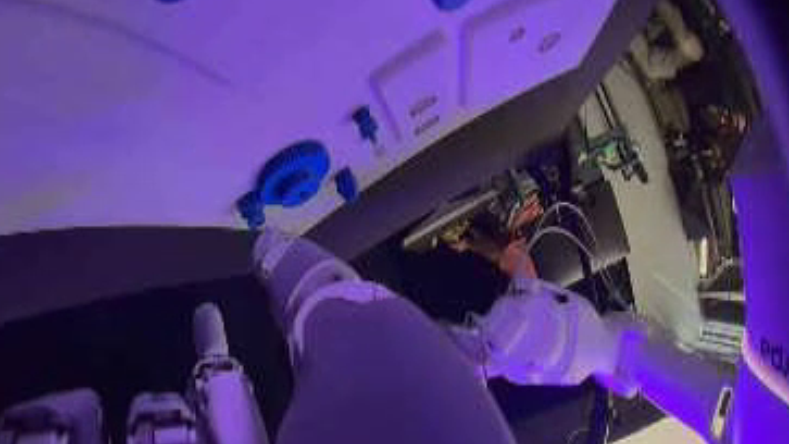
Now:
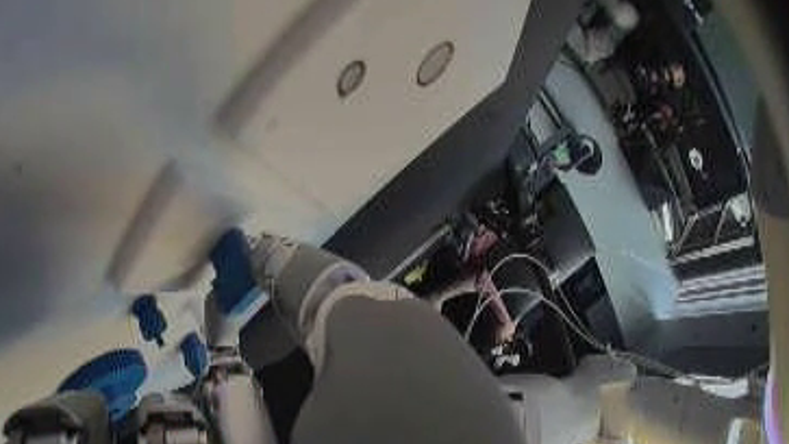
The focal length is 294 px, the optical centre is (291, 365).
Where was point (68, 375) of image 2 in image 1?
[289, 143]
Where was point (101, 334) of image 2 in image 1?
[332, 118]
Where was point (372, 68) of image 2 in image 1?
[523, 35]
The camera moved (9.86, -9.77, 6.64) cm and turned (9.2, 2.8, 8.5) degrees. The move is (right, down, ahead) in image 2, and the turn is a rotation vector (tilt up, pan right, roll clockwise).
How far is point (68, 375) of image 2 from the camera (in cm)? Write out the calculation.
Same point in image 1: (289, 143)
Lens distortion: too large to triangulate
Estimated depth ≈ 13.8 cm
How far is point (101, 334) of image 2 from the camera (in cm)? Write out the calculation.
Same point in image 1: (332, 118)
Lens distortion: too large to triangulate
Estimated depth ≈ 13.2 cm
